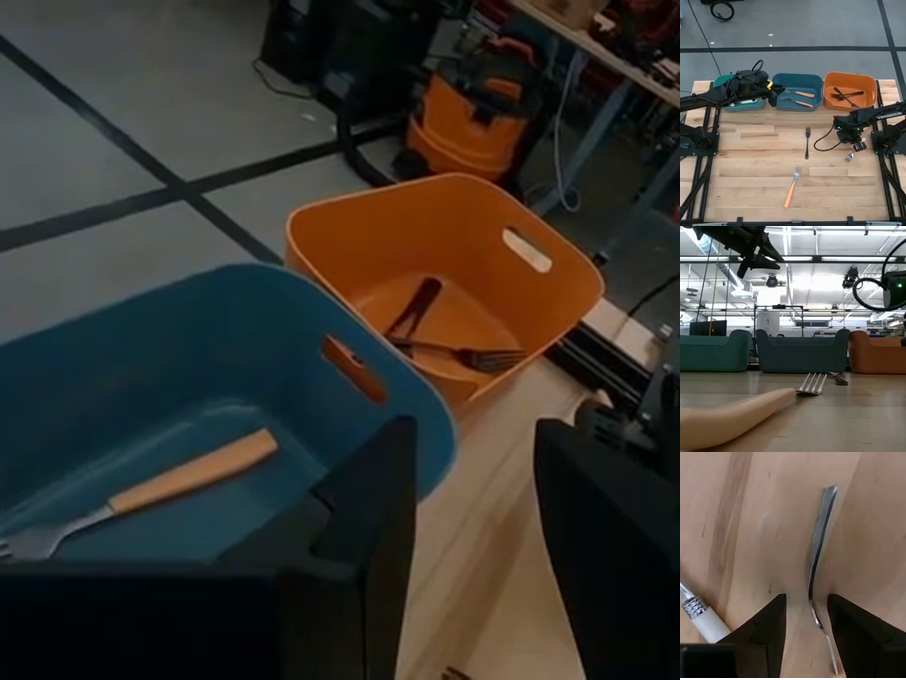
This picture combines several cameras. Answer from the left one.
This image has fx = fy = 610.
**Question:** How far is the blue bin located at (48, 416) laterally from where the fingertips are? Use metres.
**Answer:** 0.214 m left, roughly.

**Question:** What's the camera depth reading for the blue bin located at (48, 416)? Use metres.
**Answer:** Estimated at 0.323 m.

